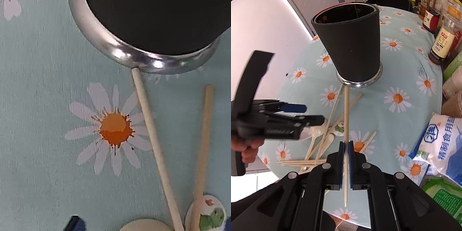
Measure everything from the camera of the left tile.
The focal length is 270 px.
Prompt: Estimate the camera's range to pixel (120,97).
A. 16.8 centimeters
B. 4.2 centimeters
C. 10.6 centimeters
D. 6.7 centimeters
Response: A. 16.8 centimeters

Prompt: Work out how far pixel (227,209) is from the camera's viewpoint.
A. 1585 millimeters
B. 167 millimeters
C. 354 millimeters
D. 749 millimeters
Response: B. 167 millimeters

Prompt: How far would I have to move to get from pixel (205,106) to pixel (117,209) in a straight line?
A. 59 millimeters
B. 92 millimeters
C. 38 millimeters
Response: B. 92 millimeters

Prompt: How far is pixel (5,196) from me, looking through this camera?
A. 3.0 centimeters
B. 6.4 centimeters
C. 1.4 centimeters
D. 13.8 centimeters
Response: D. 13.8 centimeters

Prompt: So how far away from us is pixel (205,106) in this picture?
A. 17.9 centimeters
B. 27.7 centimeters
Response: A. 17.9 centimeters

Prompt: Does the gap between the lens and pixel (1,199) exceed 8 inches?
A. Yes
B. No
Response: B. No

